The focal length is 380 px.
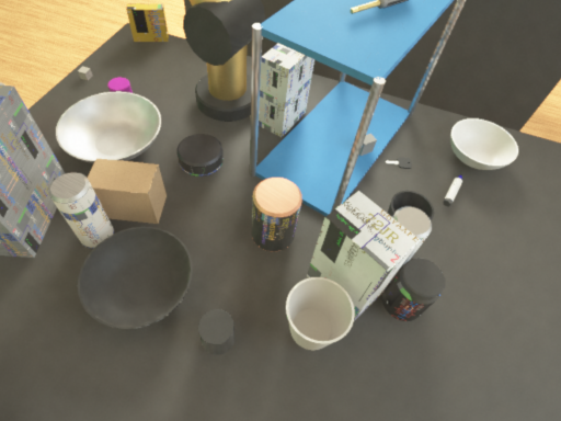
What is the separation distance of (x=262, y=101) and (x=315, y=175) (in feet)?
0.594

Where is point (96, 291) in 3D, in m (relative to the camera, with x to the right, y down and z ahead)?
(-0.270, 0.119, 0.557)

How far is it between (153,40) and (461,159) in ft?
2.523

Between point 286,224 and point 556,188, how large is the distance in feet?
1.893

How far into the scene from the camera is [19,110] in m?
0.535

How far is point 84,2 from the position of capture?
7.179 ft

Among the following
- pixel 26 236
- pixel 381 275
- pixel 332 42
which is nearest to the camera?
pixel 381 275

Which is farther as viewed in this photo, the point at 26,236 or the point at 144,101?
the point at 144,101

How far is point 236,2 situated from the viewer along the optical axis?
2.168 ft

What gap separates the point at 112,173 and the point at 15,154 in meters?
0.129

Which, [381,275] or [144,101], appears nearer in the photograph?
[381,275]

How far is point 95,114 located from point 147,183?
0.280 metres

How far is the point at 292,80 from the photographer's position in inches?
27.41

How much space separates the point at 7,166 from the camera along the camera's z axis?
20.39 inches

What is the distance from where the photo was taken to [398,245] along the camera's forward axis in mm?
464

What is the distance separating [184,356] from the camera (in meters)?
0.532

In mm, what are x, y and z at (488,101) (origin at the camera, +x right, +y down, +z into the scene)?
(618, -325, 1161)

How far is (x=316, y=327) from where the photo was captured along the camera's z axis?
22.38 inches

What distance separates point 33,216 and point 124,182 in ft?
0.495

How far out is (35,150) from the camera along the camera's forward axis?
0.580m

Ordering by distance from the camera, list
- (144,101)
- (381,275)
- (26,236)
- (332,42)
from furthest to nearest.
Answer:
(144,101), (26,236), (332,42), (381,275)

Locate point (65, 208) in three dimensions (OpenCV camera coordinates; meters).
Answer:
(-0.296, -0.002, 0.520)
